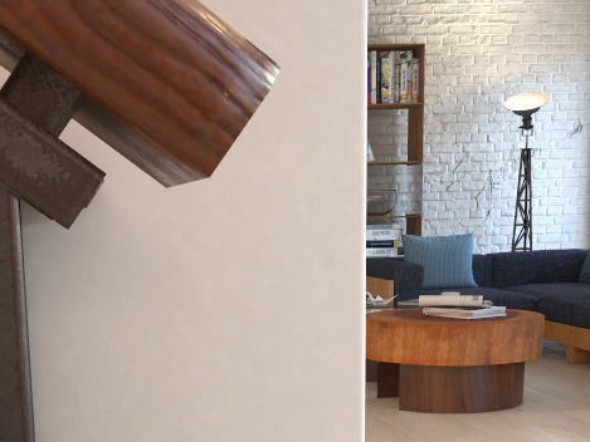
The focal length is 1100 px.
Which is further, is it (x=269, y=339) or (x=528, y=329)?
(x=528, y=329)

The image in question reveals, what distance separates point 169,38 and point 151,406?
1038 millimetres

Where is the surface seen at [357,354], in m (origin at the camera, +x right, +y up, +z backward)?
(0.08, -0.16, -1.33)

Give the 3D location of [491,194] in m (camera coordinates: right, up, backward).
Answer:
(1.58, 0.19, -9.37)

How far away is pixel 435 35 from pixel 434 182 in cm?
111

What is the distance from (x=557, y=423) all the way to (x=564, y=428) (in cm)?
11

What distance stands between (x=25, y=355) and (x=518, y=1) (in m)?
8.68

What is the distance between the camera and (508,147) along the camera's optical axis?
940 centimetres

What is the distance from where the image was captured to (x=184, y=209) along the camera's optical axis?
1288 mm

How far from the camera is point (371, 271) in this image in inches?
307

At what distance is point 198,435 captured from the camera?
4.24ft

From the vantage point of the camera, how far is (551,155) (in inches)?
373

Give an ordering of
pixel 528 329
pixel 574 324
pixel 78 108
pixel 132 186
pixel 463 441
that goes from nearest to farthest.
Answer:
pixel 78 108, pixel 132 186, pixel 463 441, pixel 528 329, pixel 574 324

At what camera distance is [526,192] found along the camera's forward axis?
9118 millimetres

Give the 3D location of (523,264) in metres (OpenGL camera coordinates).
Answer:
(1.66, -0.34, -8.35)

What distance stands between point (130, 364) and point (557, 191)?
8559mm

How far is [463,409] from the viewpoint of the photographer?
17.8 feet

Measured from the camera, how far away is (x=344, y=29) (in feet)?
4.36

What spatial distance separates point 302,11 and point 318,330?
36 centimetres

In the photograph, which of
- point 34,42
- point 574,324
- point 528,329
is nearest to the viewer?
point 34,42

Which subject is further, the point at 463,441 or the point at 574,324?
the point at 574,324

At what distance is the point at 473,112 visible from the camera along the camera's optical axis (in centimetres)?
934
